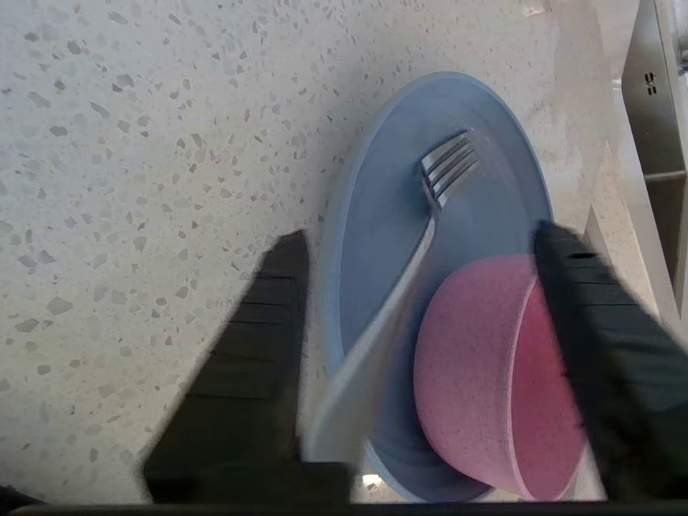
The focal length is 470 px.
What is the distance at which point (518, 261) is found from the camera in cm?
19.6

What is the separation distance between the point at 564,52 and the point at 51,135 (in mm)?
391

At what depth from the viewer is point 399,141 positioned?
0.20m

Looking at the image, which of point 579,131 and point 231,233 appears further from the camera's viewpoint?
point 579,131

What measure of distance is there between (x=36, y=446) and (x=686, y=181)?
3.901 feet

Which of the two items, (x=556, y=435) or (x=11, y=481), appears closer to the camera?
(x=11, y=481)

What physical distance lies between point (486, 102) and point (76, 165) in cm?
18.0

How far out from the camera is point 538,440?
0.21 meters

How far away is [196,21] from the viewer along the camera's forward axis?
5.79 inches

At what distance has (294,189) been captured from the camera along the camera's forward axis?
173 mm

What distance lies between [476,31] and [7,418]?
0.919 feet

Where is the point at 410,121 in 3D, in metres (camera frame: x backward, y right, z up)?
(-0.199, 0.028, 0.059)

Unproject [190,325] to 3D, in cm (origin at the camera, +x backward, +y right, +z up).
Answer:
(-14.4, -4.6, -2.0)

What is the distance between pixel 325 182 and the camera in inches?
7.24

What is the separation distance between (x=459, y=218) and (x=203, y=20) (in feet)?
0.48

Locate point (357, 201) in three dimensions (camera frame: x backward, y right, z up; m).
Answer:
(-0.183, 0.005, 0.022)

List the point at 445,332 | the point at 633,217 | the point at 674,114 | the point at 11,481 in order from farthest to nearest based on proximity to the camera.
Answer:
the point at 674,114, the point at 633,217, the point at 445,332, the point at 11,481

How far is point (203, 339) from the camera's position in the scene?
5.77 inches

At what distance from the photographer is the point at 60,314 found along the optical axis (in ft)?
0.39

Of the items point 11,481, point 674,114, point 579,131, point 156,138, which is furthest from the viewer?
point 674,114

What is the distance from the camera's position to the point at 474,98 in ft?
0.72

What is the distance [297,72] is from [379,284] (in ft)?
0.29
